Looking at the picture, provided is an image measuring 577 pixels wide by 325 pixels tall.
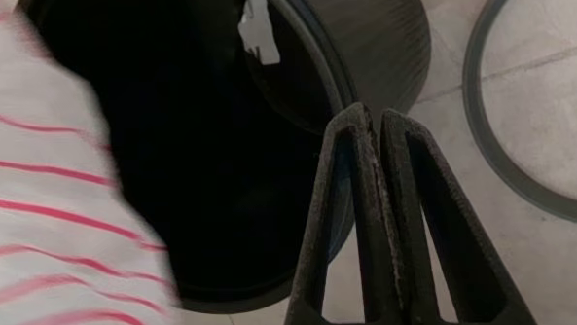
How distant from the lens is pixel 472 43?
0.524 m

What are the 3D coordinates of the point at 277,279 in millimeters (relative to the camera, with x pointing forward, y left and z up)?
(392, 6, -73)

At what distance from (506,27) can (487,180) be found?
0.478 ft

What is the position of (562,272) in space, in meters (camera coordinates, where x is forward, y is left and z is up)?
(0.583, -0.264, -0.106)

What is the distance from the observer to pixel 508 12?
51.4 cm

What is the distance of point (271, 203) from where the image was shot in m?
0.522

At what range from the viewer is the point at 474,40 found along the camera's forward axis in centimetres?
52.6

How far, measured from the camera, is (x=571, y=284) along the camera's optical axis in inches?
22.94

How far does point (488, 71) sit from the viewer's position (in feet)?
1.778

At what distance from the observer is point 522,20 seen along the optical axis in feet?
1.680

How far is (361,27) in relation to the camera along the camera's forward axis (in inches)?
15.43

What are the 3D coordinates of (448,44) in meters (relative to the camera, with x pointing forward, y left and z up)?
(0.549, -0.143, 0.106)

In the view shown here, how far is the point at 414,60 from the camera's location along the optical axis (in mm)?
505
